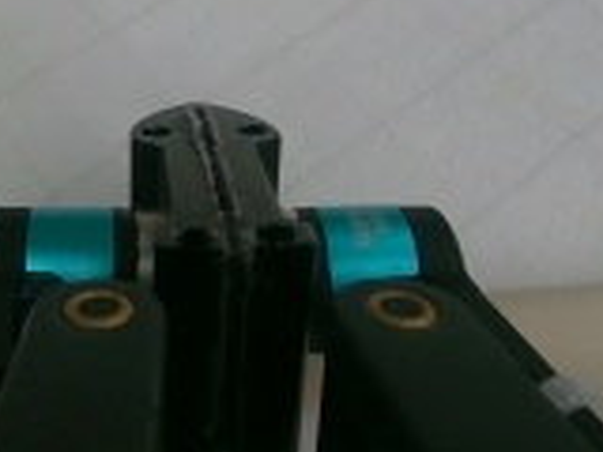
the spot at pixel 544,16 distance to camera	15.0 centimeters
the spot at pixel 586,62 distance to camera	14.7 centimeters
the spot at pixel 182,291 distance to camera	7.5 centimeters
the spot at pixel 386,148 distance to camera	13.2 centimeters
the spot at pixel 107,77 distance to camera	12.6 centimeters
